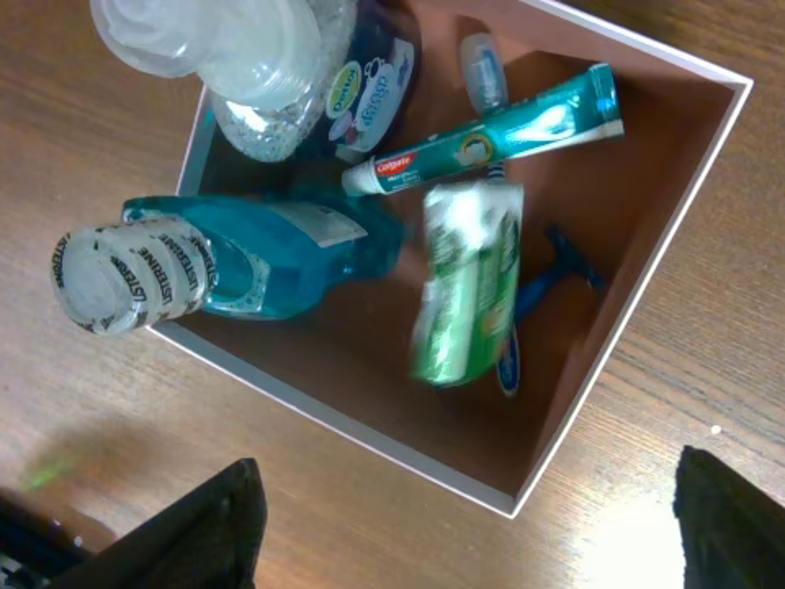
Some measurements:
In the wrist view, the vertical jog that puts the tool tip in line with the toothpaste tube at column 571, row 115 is 0.04 metres up.
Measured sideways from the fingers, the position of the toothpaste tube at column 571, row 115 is 0.06 metres right.
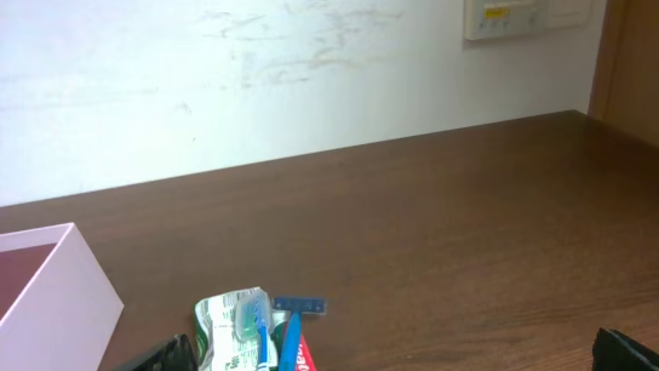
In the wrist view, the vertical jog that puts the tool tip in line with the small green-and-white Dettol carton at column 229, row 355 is 0.13 metres down.
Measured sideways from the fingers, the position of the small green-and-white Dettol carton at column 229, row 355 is 0.11 metres left.
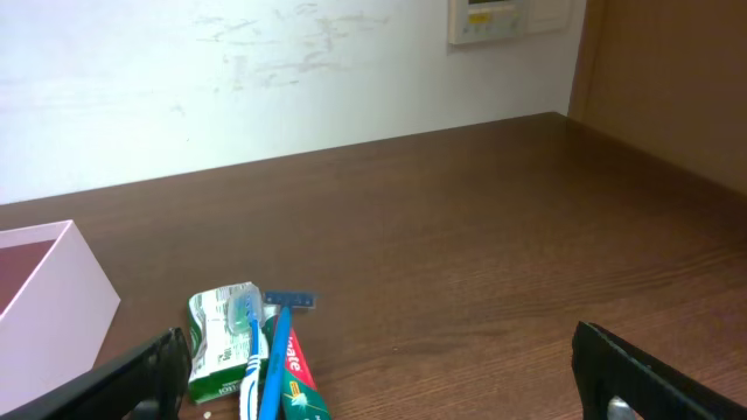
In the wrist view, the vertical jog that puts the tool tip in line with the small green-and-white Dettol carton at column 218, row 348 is 0.13 metres down.
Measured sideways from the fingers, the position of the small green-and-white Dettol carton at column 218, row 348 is 0.11 metres left.
